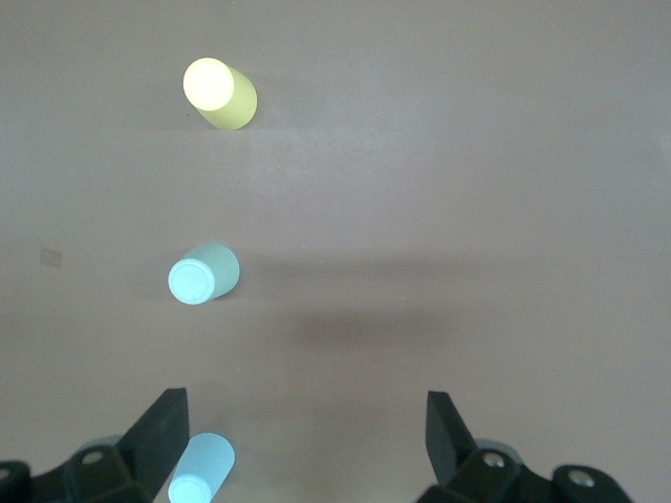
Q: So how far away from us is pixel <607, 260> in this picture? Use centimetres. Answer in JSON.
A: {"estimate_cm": 55.5}
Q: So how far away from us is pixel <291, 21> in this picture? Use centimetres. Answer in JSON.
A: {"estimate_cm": 51.2}
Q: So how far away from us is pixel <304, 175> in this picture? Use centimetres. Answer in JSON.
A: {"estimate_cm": 54.1}
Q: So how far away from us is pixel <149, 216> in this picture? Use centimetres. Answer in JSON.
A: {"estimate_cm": 55.1}
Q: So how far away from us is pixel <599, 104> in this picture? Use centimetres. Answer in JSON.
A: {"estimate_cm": 52.3}
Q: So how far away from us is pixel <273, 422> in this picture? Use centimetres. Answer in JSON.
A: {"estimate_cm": 59.7}
